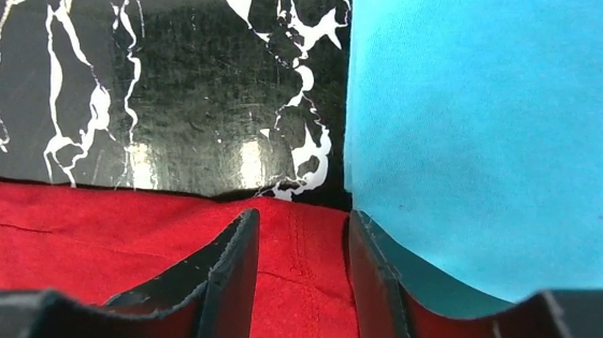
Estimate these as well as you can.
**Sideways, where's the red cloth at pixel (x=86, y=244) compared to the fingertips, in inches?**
left by 4.4 in

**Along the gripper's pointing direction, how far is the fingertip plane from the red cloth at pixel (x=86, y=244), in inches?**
approximately 1.0 in

